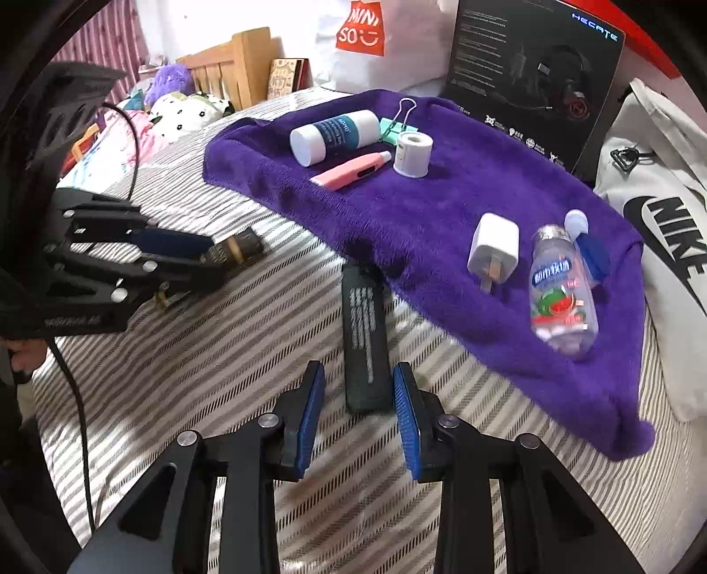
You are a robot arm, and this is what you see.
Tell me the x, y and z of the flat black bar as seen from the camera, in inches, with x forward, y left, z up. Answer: (5.0, -0.1, -0.7)
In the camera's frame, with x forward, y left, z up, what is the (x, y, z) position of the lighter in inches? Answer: (6.0, 2.8, 1.3)
